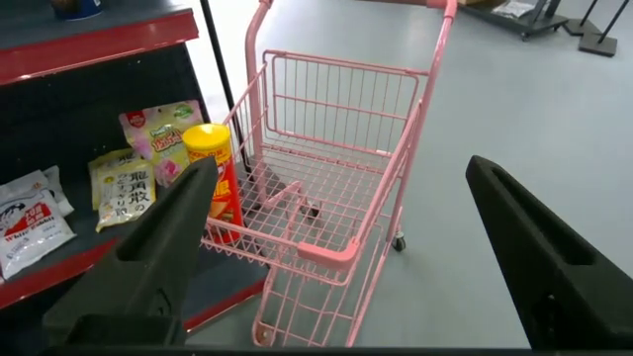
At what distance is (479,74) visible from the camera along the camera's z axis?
2180mm

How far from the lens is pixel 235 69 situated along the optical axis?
91.28 inches

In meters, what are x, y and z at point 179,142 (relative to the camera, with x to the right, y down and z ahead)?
(-0.315, -0.084, 0.755)

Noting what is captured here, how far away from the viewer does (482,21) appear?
9.018 ft

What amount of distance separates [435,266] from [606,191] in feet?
3.243

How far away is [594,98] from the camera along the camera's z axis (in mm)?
2023

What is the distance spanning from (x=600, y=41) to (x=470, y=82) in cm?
137.2

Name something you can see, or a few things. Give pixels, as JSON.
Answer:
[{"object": "can", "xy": [222, 184]}, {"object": "cart", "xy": [336, 147]}]

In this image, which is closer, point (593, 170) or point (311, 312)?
point (311, 312)

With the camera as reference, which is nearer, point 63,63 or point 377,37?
point 63,63

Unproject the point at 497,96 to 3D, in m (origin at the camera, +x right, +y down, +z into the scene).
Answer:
(1.131, -0.516, 2.019)

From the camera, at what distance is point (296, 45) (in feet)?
8.566

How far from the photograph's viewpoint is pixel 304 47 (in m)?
2.587

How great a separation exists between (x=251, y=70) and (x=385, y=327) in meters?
0.913

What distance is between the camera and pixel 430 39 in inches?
104.72

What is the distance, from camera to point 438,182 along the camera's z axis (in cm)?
151.2

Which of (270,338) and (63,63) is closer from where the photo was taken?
(63,63)

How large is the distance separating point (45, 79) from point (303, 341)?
38.00 inches
